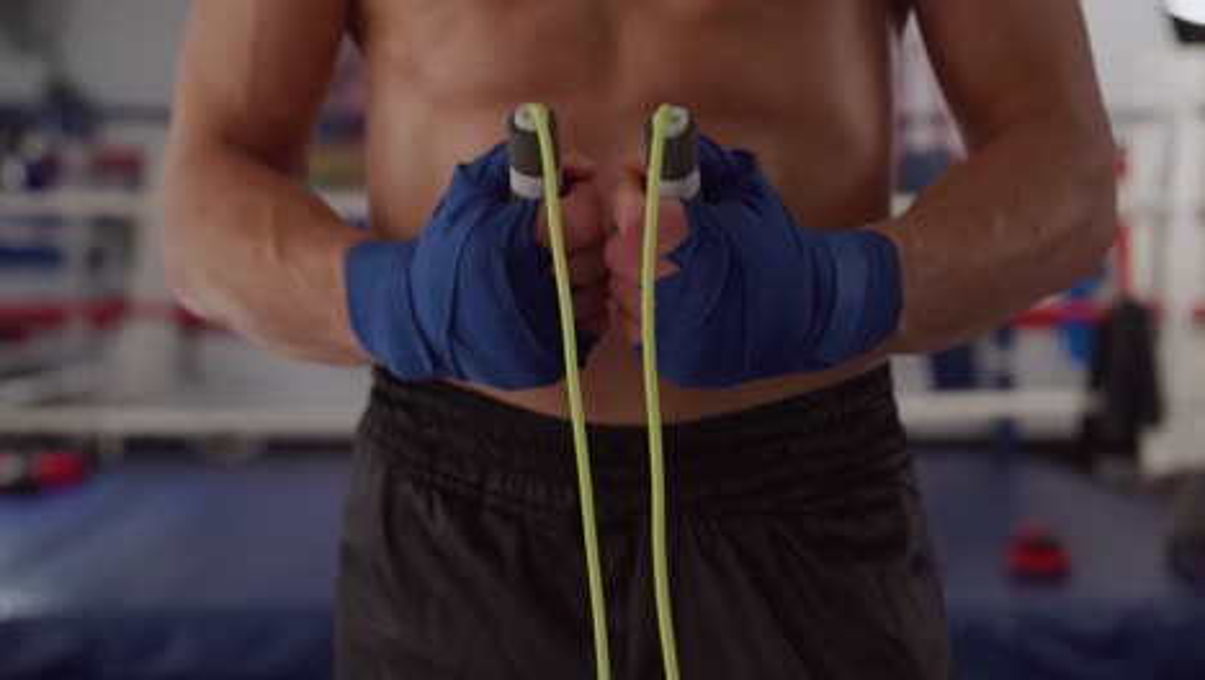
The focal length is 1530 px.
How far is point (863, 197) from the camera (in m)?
1.09
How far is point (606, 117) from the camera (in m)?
1.06
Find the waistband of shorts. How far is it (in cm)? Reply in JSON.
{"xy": [621, 449], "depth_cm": 104.0}
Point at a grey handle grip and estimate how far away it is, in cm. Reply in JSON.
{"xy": [529, 155], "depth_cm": 83.8}
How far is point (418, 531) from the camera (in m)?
1.07
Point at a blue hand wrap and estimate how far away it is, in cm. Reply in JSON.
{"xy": [768, 284], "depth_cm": 86.1}
